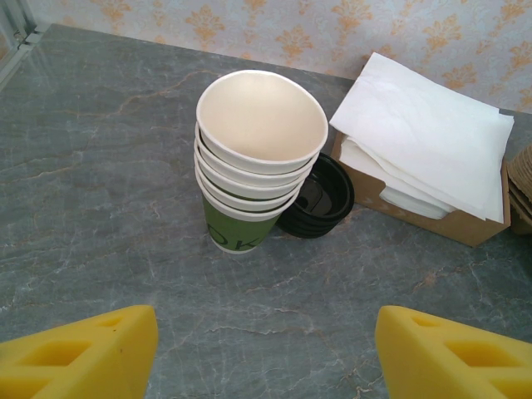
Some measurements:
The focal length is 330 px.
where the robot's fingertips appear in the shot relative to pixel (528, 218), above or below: Below
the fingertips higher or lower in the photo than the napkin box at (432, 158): Lower
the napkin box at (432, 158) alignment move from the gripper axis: Right 7.9 inches and down 2.1 inches
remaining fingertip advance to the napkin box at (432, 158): 12.2 inches
